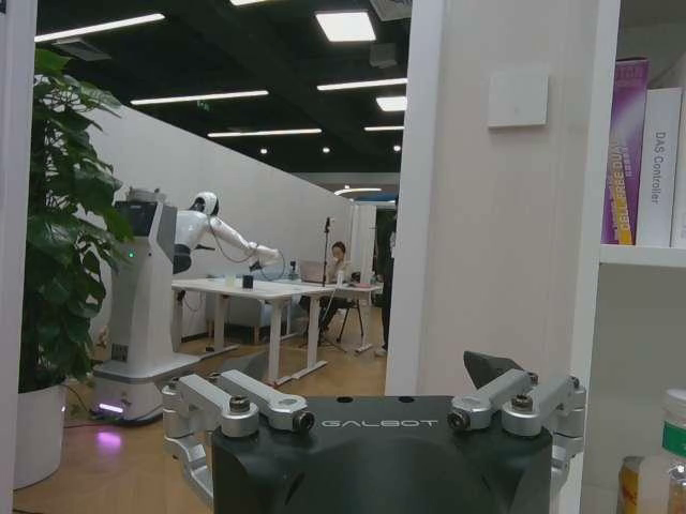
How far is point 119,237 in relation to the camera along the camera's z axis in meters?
2.140

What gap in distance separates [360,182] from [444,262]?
19.708ft

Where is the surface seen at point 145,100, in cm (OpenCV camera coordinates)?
(-334.8, -272.5, 703.3)

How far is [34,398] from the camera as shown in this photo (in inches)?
68.84

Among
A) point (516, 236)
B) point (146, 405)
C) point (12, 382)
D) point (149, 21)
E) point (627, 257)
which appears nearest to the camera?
point (627, 257)

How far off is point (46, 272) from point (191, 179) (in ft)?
9.533

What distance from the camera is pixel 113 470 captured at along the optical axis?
6.287 feet

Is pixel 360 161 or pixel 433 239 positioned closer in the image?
pixel 433 239

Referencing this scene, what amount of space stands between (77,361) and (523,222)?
79.63 inches

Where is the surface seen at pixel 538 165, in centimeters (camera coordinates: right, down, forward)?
(30.5, -15.2, 66.0)

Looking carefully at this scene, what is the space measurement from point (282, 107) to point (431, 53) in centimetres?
676.7

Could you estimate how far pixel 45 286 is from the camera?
5.500ft

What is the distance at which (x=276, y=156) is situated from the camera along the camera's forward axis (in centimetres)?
717.6

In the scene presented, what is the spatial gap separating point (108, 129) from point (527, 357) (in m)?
3.946

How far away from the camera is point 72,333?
1.781 meters

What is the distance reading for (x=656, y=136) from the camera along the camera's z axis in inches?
17.39

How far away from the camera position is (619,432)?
0.606 m

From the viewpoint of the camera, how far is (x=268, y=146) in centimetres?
719.3

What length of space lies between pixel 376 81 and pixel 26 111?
5382 millimetres

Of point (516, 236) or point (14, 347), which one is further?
point (14, 347)

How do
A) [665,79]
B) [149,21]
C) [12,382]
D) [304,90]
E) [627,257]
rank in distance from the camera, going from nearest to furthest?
1. [627,257]
2. [665,79]
3. [12,382]
4. [149,21]
5. [304,90]

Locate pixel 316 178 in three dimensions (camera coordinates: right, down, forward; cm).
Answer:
(-45.4, -136.8, 687.6)

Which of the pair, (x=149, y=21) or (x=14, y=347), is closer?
(x=14, y=347)
